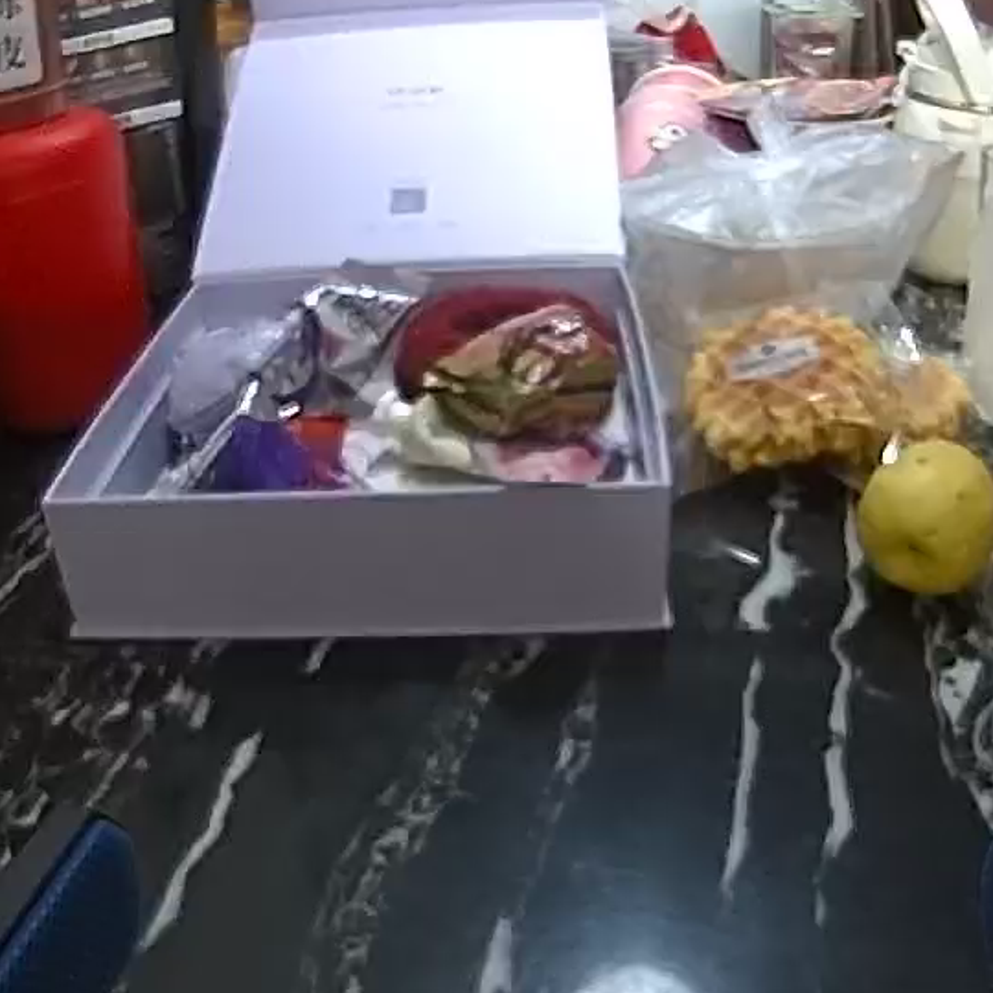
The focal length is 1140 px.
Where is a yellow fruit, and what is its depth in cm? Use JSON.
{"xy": [931, 519], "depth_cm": 38.1}
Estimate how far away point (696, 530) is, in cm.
45.2
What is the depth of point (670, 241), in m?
0.523
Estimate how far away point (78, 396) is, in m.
0.531
